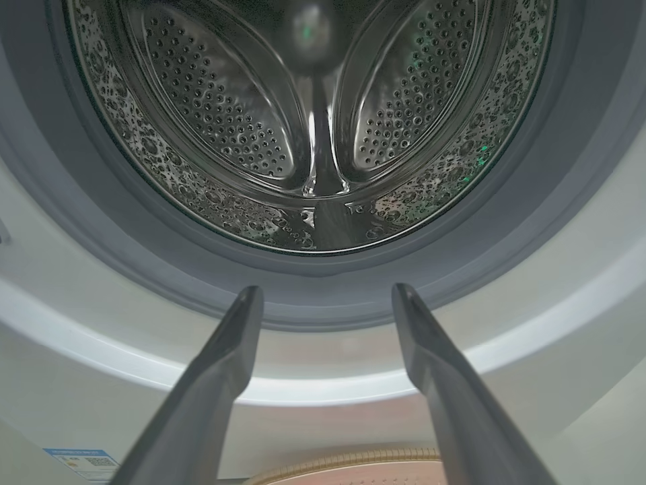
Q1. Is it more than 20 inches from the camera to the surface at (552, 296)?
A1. no

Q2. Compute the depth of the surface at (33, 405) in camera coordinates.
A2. 9.8 inches

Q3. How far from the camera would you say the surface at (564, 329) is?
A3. 9.0 inches

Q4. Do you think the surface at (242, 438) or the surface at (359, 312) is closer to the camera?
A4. the surface at (359, 312)

